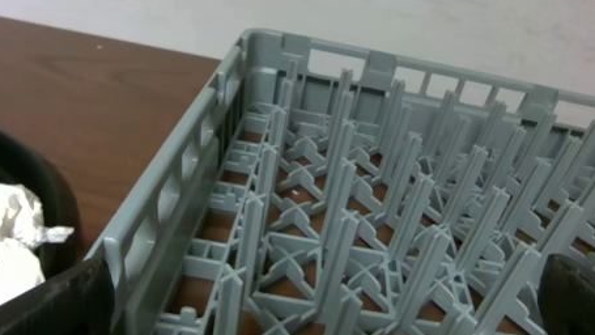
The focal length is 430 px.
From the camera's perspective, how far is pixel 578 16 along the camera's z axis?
0.528 meters

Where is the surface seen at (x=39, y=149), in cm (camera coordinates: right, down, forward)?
(-22.7, -1.6, 38.7)

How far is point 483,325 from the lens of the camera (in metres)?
0.274

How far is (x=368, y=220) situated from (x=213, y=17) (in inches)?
15.11

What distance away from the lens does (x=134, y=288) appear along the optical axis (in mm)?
218

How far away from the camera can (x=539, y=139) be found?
0.465 m

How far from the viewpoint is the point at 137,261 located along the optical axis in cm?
22.0

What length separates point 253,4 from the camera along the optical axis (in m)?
0.566

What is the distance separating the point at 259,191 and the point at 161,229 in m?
0.070

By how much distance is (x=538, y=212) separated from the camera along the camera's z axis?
0.426 meters

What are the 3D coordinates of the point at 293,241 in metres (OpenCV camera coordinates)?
(-0.002, 0.055, 0.325)

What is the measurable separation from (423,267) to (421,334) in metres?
0.054

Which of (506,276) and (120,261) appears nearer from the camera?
(120,261)

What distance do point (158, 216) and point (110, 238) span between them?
0.161 feet

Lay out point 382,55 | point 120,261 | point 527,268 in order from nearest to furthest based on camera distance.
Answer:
point 120,261, point 527,268, point 382,55

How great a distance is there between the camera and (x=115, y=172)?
0.380 meters

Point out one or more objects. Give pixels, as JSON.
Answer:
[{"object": "rack", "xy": [434, 193]}]
